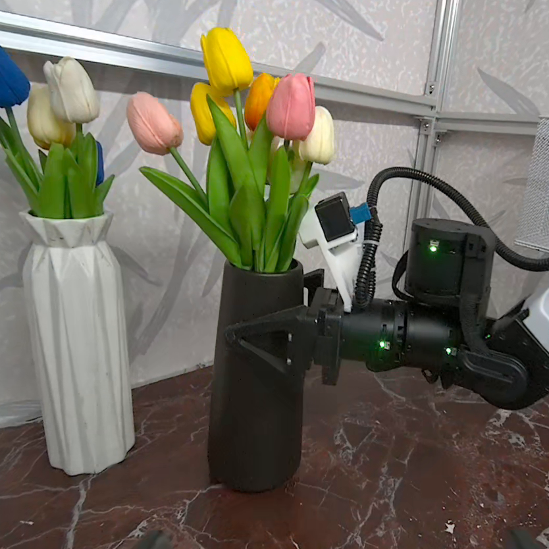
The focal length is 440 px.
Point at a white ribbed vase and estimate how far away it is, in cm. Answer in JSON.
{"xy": [79, 345], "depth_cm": 40.3}
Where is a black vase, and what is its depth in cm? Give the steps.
Position in the image: (253, 429)
Endpoints: (251, 492), (264, 273)
Size in pixels = √((264 - 251)² + (492 - 273)²) = 219 px
True size ≈ 20.7 cm
Distance = focal length · true size / size in pixels = 440 · 20.7 / 219 = 41.6 cm
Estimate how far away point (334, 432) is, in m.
0.548
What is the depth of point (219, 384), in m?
0.422
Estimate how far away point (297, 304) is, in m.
0.410
